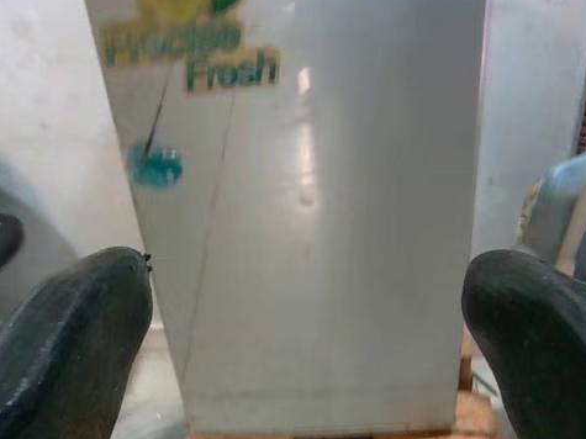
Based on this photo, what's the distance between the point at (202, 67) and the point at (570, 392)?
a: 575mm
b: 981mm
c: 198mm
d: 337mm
a
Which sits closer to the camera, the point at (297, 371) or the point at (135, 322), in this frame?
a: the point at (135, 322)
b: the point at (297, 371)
a
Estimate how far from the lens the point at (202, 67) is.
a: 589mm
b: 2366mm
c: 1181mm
a
